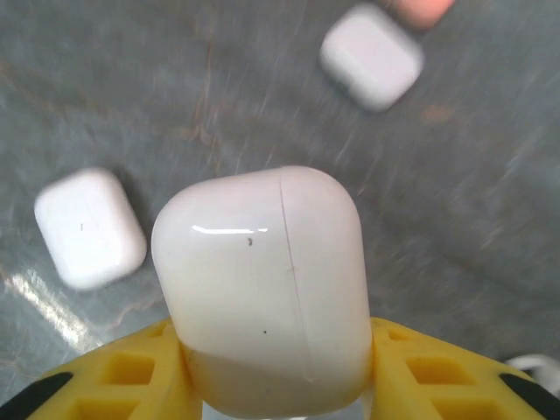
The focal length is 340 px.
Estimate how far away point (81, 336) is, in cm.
18.1
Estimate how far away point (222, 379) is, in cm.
7.2
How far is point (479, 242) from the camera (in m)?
0.212
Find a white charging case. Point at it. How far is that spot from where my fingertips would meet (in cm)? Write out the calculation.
Where the fingertips would meet: pixel (284, 335), depth ≈ 9.3 cm
White charging case: pixel (257, 251), depth ≈ 6.6 cm
Forward = object depth − fingertip depth = 6.6 − 9.3 = -2.7 cm
Right of the fingertips ≈ -0.5 cm
Down from the fingertips ≈ -2.7 cm
Distance = √(forward² + right² + down²) = √((-2.7)² + (-0.5)² + (-2.7)²) = 3.9 cm
